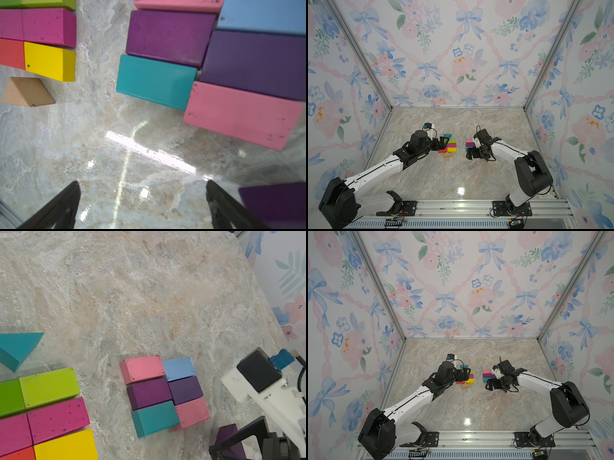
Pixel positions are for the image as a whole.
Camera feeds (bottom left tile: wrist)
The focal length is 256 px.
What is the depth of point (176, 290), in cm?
46.9
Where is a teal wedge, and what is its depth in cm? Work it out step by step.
Position in the image: (14, 348)
Edges: (12, 333), (13, 371)
Span in pixels = sqrt((13 - 12)^2 + (371 - 333)^2) = 38 px
True span: about 3.7 cm
Depth = focal length * true span / span in pixels = 256 * 3.7 / 38 = 24.9 cm
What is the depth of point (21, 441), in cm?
23.1
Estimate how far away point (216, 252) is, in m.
0.617
